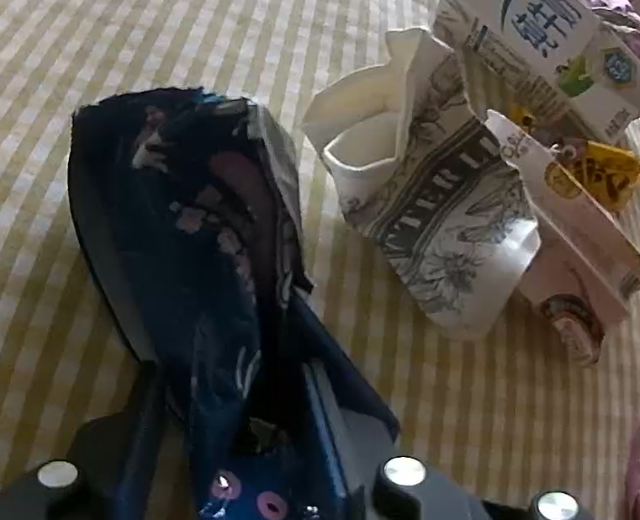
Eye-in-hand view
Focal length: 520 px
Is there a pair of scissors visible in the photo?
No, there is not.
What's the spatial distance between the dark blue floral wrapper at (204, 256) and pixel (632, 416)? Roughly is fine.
198 mm
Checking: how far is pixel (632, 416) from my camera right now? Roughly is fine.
190 mm
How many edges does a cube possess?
Twelve edges.
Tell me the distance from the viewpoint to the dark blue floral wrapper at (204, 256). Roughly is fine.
103 mm
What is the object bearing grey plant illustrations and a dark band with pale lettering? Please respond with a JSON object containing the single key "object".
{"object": "crumpled white packet"}
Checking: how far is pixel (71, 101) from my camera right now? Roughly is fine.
144 mm
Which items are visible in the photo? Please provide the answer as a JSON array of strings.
["dark blue wrapper with a pink floral pattern", "white packet with grey botanical drawings", "pale pink carton", "white carton with blue lettering", "yellow wrapper", "checked tablecloth", "gripper fingers"]
